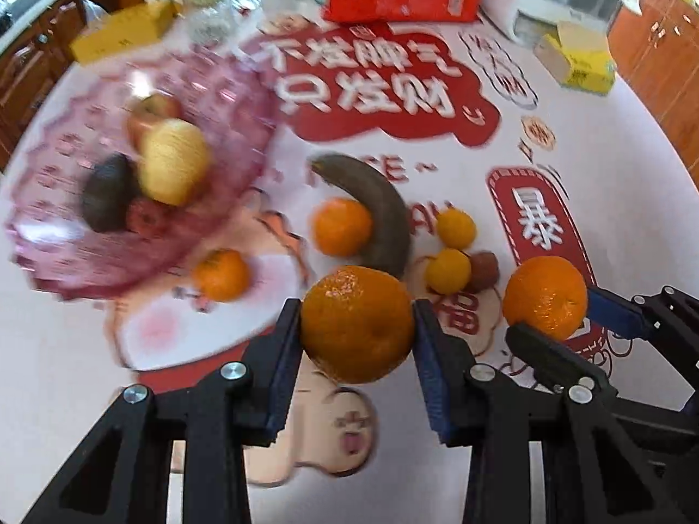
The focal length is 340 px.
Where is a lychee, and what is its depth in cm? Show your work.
Position in the image: (486, 270)
Edges: (480, 292), (487, 250)
Size in the image = sqrt((487 - 480)^2 + (292 - 250)^2) = 43 px
Real size: about 3.3 cm
Distance from the camera = focal length * real size / size in the image = 340 * 3.3 / 43 = 26.1 cm
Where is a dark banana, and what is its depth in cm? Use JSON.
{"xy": [374, 213], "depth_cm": 25.8}
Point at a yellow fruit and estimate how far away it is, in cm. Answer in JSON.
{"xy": [175, 161], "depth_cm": 22.2}
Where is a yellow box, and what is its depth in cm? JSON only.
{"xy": [121, 33], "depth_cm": 38.8}
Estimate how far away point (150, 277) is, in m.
0.174
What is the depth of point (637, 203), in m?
0.332
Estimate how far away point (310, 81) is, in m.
0.377
